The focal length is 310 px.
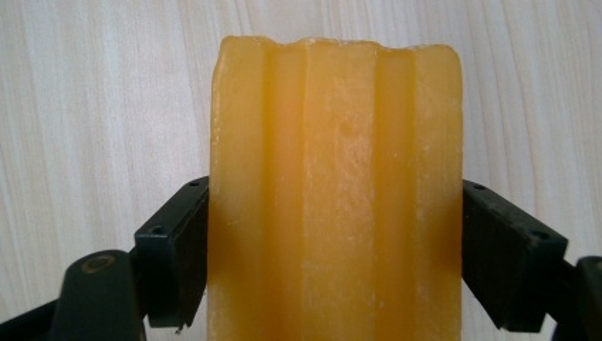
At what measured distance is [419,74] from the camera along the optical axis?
0.08 meters

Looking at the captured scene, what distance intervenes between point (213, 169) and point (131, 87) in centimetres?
11.7

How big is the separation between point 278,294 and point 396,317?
0.03 metres

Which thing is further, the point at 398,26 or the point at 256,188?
the point at 398,26

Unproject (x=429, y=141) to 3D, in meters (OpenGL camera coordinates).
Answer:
(0.033, 0.008, -0.078)

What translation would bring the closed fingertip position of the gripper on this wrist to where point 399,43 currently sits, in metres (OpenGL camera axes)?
(0.045, 0.078, -0.055)

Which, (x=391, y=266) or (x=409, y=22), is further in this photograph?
(x=409, y=22)

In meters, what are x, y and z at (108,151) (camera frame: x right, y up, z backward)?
(-0.101, 0.011, -0.163)

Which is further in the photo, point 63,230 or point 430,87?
point 63,230

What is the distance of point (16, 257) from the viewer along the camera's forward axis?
0.528ft

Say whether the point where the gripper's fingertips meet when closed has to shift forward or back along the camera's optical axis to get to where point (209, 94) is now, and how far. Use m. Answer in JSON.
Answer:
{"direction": "forward", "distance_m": 0.052}

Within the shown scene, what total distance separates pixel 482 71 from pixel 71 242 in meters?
0.24

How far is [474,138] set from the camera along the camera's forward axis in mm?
169

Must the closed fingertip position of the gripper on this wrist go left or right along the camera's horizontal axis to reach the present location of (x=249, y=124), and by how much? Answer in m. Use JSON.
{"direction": "left", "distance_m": 0.022}

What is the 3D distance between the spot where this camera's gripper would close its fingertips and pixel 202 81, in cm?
9.8

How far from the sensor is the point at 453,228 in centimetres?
7.9

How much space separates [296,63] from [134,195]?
12.8cm

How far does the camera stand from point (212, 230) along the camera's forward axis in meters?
0.08

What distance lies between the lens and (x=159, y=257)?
0.213 ft

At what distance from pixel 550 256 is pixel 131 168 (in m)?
0.17

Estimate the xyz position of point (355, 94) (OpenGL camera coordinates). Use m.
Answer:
(0.014, 0.019, -0.077)

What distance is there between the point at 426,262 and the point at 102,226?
6.34 inches

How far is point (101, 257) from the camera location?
6.4 centimetres

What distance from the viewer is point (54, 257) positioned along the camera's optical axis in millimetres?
162

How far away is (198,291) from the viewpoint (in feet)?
0.25
